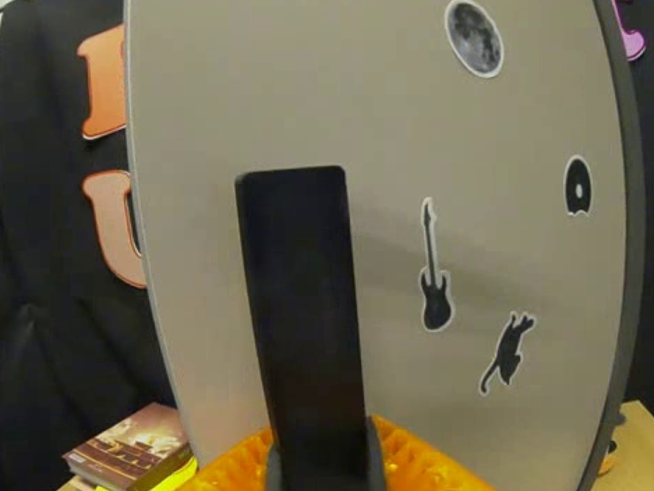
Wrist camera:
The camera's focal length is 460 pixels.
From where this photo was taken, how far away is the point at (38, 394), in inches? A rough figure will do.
33 in.
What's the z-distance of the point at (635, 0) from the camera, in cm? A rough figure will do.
71 cm.
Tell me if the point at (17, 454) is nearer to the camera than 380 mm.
No.
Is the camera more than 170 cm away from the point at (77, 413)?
No.
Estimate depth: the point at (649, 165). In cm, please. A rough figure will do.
78 cm.
